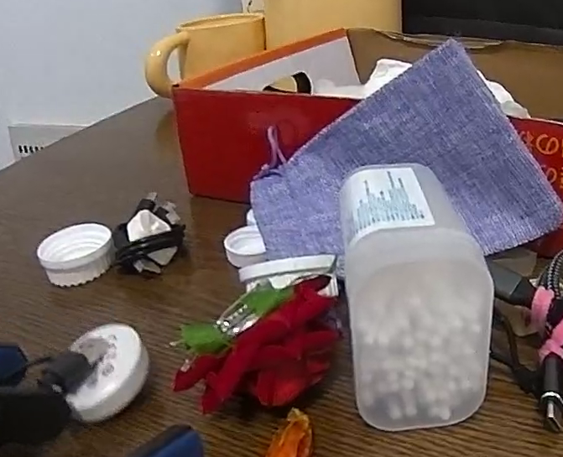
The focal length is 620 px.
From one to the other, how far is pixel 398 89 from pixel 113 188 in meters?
0.24

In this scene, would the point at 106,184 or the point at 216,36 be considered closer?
the point at 106,184

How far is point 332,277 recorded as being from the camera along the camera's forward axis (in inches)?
8.64

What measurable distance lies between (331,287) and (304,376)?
0.04 m

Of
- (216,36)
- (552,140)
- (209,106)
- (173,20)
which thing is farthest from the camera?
(173,20)

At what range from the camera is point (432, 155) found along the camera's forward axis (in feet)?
0.94

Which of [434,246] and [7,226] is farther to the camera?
[7,226]

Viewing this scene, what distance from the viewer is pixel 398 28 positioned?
60.4cm

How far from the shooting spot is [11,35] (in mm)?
1227

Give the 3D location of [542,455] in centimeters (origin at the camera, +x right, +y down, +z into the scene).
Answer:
(8.2, 7.3, 17.7)

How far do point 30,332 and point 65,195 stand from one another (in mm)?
179

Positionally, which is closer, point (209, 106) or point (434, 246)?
point (434, 246)

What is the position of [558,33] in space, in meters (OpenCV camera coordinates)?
(0.280, -0.211, 0.586)

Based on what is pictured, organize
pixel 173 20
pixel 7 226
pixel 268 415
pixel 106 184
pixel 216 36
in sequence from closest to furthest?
pixel 268 415
pixel 7 226
pixel 106 184
pixel 216 36
pixel 173 20

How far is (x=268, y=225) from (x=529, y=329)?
0.14 metres

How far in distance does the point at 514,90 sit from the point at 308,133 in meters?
0.24

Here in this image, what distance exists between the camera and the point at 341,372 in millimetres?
225

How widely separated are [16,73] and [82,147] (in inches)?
34.35

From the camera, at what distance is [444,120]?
27.5 centimetres

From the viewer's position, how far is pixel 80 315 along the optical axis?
28.6cm

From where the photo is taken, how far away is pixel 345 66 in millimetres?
529

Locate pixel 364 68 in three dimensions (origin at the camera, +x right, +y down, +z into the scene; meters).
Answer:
(0.070, -0.143, 0.538)

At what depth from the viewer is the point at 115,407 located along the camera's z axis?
0.684ft
